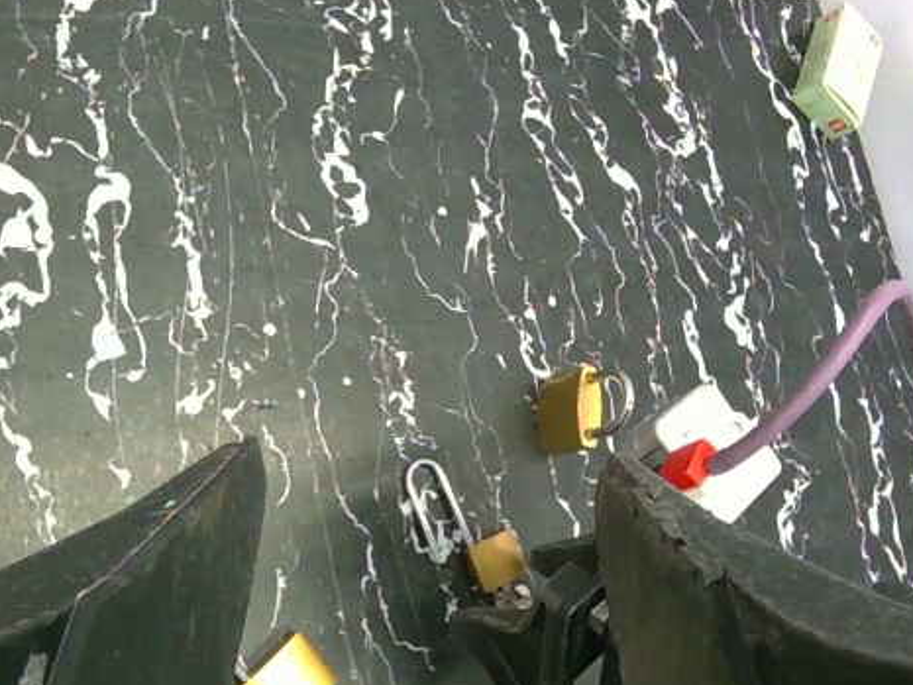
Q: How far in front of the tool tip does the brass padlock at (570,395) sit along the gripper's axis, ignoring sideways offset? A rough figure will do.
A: 213 millimetres
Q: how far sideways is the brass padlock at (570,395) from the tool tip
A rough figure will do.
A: right 79 millimetres
